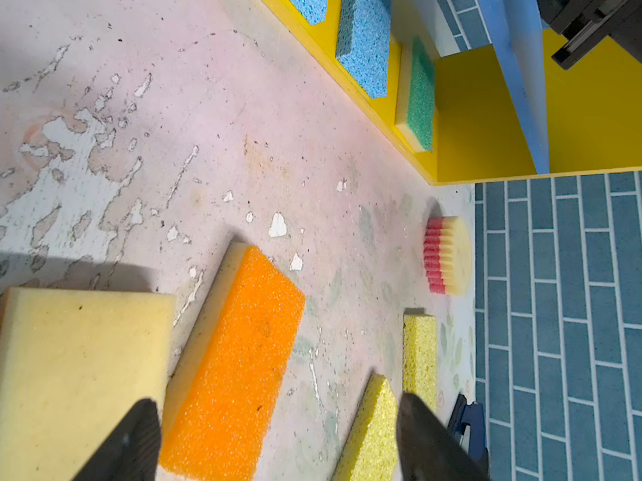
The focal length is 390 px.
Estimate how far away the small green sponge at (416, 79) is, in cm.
45.4
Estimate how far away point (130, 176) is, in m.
0.200
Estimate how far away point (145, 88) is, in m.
0.210
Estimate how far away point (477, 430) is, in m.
0.569
